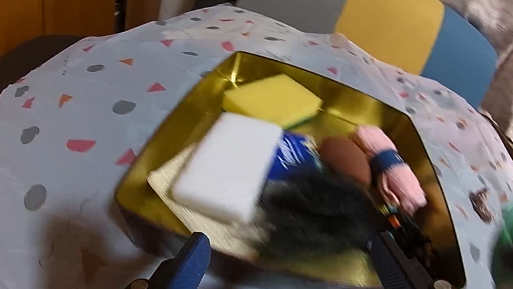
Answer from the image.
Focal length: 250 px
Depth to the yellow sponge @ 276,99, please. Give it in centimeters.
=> 28.0 centimeters
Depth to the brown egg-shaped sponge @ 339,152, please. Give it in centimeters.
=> 23.0 centimeters
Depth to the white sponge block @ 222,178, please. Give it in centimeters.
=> 17.0 centimeters
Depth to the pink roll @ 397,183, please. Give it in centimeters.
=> 24.8 centimeters
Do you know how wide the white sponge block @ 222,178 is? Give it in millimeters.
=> 59 millimeters
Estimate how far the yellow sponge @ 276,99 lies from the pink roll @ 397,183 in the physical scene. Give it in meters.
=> 0.165 meters
